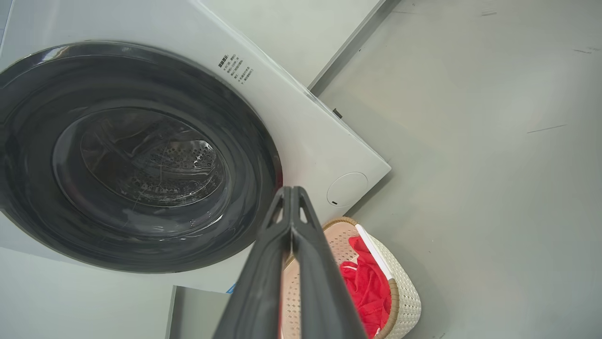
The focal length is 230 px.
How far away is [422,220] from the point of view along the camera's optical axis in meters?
0.501

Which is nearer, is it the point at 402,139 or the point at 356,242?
the point at 356,242

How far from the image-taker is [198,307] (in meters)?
1.081

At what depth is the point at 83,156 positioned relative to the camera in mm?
399

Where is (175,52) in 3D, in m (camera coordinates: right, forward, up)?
(-0.186, 0.338, 0.198)

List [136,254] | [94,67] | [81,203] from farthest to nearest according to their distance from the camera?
[136,254]
[81,203]
[94,67]

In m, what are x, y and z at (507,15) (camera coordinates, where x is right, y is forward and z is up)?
(0.507, 0.539, 0.422)

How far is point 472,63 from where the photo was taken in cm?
56.2

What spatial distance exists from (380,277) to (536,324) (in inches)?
9.19

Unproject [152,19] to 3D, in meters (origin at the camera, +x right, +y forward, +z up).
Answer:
(-0.204, 0.309, 0.230)

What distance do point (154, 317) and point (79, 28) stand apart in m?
1.264

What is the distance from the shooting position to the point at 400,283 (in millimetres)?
360

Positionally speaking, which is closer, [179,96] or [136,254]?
[179,96]

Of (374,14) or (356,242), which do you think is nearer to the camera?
(356,242)

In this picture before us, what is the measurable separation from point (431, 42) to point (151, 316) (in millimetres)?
1619

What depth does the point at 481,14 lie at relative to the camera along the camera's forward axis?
597mm

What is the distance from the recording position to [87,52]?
28.8 centimetres

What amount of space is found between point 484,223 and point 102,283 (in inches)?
55.78

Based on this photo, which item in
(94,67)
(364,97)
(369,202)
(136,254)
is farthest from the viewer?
(364,97)

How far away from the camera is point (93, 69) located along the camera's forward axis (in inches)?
11.80

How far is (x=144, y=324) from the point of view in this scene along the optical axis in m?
1.085

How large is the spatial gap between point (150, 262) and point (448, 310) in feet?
2.048

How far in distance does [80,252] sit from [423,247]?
0.710m
